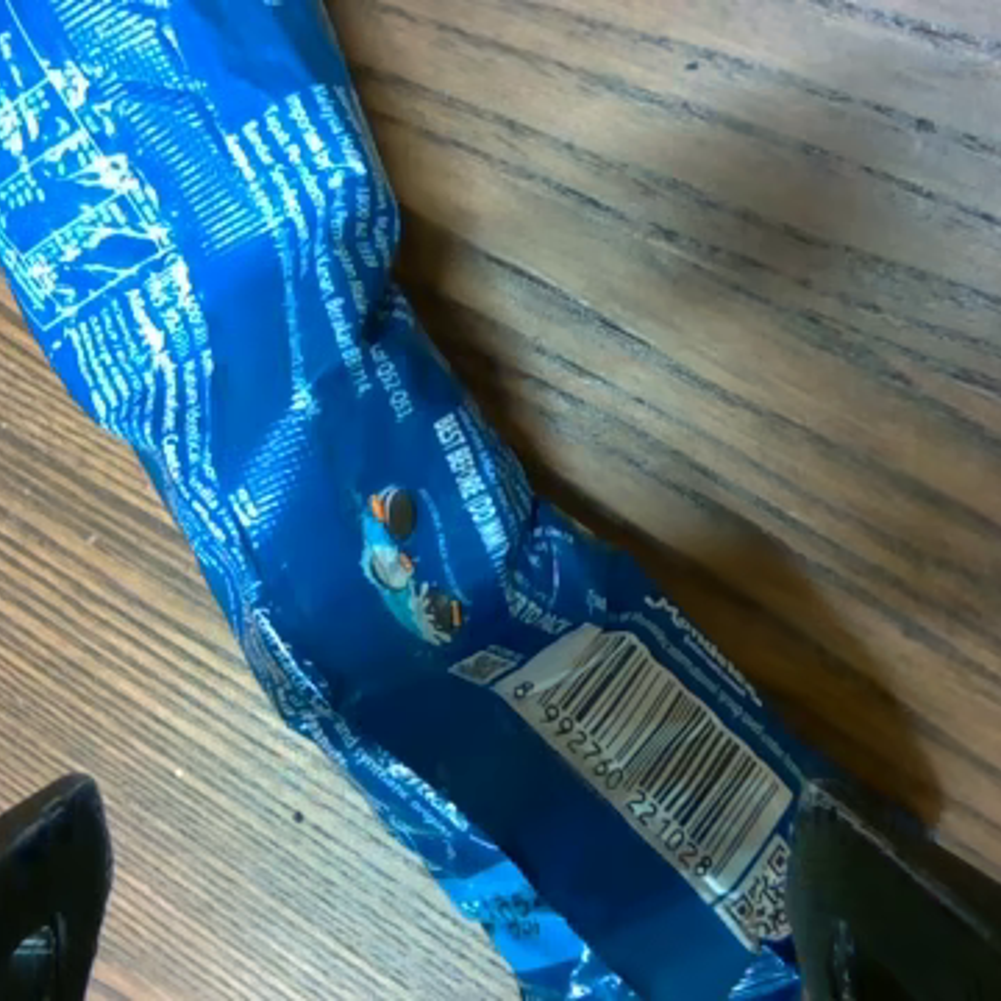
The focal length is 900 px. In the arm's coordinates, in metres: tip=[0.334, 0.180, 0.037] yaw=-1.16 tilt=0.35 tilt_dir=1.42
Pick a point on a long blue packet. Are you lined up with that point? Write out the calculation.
Long blue packet: pixel (546, 727)
Where the gripper would land: (441, 824)
Error right in the image: about 0.009 m
Error up in the image: about 0.008 m
Image right, in the arm's axes = (cos(yaw), sin(yaw)) = (cos(-1.16), sin(-1.16)) = (0.399, -0.917)
Image up, in the arm's axes = (-sin(yaw), cos(yaw)) = (0.917, 0.399)
Move = error right * image right + error up * image up = 0.009 * (0.399, -0.917) + 0.008 * (0.917, 0.399) = (0.011, -0.005) m
New position = tip + move = (0.334, 0.180) + (0.011, -0.005) = (0.345, 0.175) m
Distance to move = sqrt(0.011^2 + (-0.005)^2) = 0.012 m
Lined up (within 0.02 m)? 0.012 < 0.02, so yes
